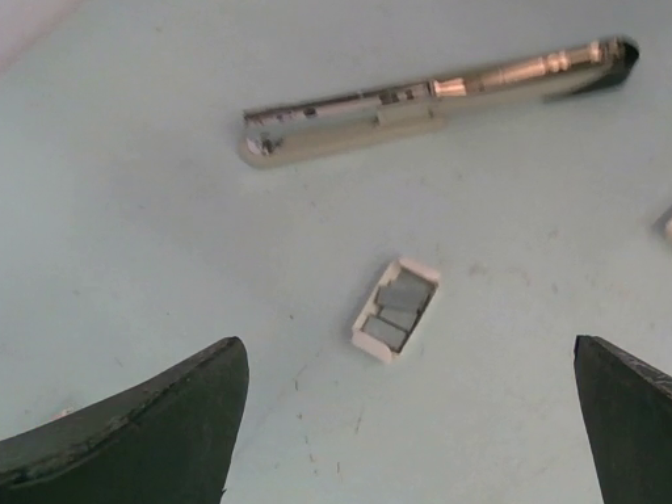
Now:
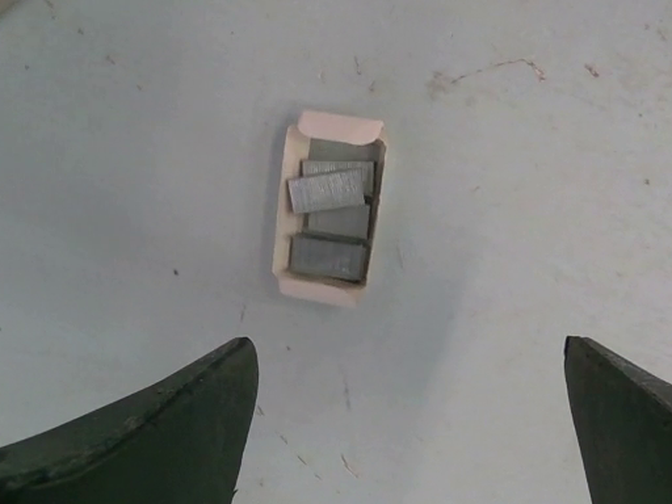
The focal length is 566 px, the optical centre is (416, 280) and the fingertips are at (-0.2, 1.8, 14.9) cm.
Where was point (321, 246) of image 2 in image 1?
[383, 325]
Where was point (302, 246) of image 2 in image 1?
[373, 321]
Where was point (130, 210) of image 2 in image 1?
[284, 276]
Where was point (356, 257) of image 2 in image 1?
[400, 338]
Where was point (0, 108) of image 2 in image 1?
[243, 206]
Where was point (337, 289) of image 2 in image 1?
[384, 348]
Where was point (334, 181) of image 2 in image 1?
[404, 294]
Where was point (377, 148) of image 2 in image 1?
[433, 287]
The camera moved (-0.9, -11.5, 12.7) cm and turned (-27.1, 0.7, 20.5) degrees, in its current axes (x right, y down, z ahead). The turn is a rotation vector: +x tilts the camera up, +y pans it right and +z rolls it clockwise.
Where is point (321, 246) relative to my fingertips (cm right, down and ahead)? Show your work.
Same point in image 1: (383, 325)
Lens distortion: small
Corrected for the turn = (383, 325) rotated by (27.1, -0.7, -20.5) degrees = (342, 62)
Parallax in y = 62 - 246 = -184 px
Pixels from centre = 62 - 280 = -218 px
Depth = (focal length × move down - pixels from centre × move ahead) / parallax = (566 × (-11.5) - (-218) × 12.7) / (-184) = (-6509 - (-2768.6)) / (-184) = -3740.4 / (-184) = 20.3 cm
Right of the camera = (x - centre x) × depth / focal length = (321 - 416) × 20.3 / 566 = -3.4 cm
Down from the camera = (y - centre y) × depth / focal length = (246 - 280) × 20.3 / 566 = -1.2 cm
Offset = (right, down, depth) - fingertips = (-3.4, -1.2, 20.3) - (-0.2, 1.8, 14.9) = (-3.2, -3.0, 5.4) cm
Would closing now pinch that exact spot? no
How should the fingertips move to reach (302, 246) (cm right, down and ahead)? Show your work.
Same point in image 1: (373, 321)
Lens distortion: small
Corrected for the turn = (373, 321) rotated by (27.1, -0.7, -20.5) degrees = (330, 62)
Parallax in y = 62 - 246 = -184 px
Pixels from centre = 62 - 280 = -218 px
Depth = (focal length × move down - pixels from centre × move ahead) / parallax = (566 × (-11.5) - (-218) × 12.7) / (-184) = (-6509 - (-2768.6)) / (-184) = -3740.4 / (-184) = 20.3 cm
Right of the camera = (x - centre x) × depth / focal length = (302 - 416) × 20.3 / 566 = -4.1 cm
Down from the camera = (y - centre y) × depth / focal length = (246 - 280) × 20.3 / 566 = -1.2 cm
Offset = (right, down, depth) - fingertips = (-4.1, -1.2, 20.3) - (-0.2, 1.8, 14.9) = (-3.9, -3.0, 5.4) cm
Would closing now pinch that exact spot? no
